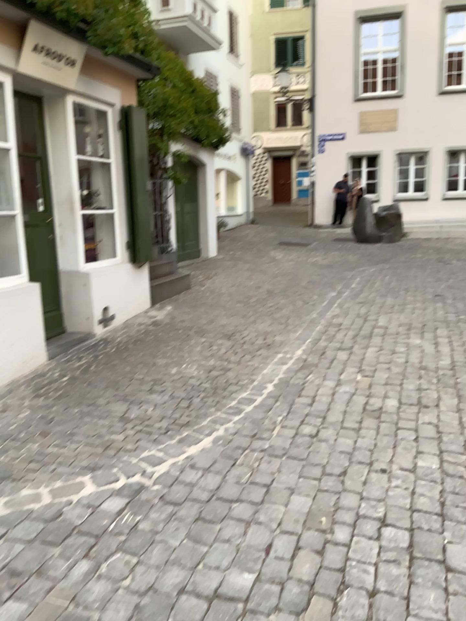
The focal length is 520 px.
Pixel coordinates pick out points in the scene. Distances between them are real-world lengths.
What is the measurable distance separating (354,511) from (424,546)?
1.11 ft

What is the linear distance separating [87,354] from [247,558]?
299cm

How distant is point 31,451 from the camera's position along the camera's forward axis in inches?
118

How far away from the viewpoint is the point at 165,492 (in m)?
2.57

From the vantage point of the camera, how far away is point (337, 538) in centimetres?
220

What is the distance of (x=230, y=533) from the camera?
2.26 metres

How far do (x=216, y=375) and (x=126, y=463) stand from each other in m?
1.47

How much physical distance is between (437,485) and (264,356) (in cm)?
230

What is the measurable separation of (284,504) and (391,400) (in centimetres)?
151

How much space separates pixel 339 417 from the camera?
3.40m

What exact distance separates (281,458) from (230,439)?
373mm

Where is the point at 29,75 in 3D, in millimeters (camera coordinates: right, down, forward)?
(-1668, -1902, 4250)

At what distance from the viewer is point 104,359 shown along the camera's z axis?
15.0 feet

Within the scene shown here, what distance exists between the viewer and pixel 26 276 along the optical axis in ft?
15.1

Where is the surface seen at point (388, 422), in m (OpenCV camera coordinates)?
(0.98, 0.72, 3.31)

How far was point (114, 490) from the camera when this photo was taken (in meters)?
2.59

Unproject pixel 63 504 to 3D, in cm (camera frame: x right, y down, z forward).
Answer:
(-81, 93, 248)

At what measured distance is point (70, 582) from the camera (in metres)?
2.00
